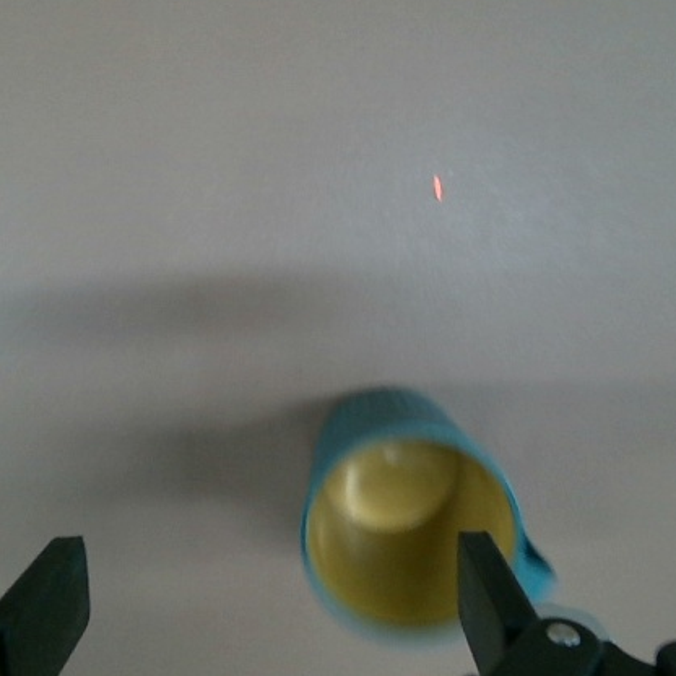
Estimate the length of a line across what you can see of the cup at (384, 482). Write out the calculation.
Real size ~ 11.4 cm
Edges: (344, 399), (456, 626)
Size in pixels = sqrt((456 - 344)**2 + (626 - 399)**2) = 253 px
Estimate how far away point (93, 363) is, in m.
0.325
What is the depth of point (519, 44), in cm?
30.6
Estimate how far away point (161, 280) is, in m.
0.320
